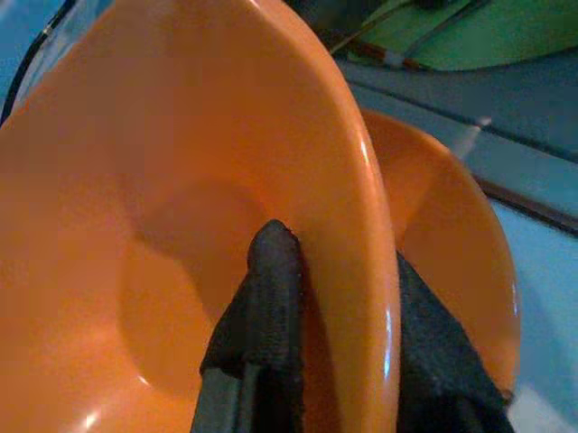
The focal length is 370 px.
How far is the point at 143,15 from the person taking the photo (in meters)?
0.098

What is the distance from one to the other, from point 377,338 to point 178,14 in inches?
3.59

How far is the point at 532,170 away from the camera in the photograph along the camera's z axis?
0.427 feet

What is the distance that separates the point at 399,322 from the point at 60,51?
15.10 inches

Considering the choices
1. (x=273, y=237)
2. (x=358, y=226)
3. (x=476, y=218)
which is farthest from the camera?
(x=476, y=218)

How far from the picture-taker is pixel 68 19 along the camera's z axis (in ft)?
1.087

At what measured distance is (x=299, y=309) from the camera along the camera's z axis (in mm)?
68

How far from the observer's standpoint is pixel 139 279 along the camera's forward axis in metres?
0.153

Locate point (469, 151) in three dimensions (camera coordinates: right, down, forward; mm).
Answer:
(68, -26, 140)

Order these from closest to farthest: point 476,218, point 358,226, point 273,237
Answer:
point 358,226 < point 273,237 < point 476,218

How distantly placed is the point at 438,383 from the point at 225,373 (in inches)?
1.33

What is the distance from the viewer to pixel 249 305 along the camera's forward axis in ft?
0.220

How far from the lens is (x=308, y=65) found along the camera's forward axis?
2.85 inches

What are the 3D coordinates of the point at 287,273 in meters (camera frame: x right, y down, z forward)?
(-0.001, 0.011, 0.073)

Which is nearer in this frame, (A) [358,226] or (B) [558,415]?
(A) [358,226]

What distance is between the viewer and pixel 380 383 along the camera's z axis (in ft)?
0.190

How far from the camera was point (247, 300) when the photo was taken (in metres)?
0.068

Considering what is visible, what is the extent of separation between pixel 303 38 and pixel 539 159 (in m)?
0.104

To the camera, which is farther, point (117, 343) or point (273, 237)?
point (117, 343)

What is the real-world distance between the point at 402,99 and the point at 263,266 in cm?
12.1

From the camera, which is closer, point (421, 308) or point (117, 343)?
point (421, 308)

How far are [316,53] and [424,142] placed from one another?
83 millimetres

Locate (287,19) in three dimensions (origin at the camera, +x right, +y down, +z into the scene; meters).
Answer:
(-0.001, -0.042, 0.076)
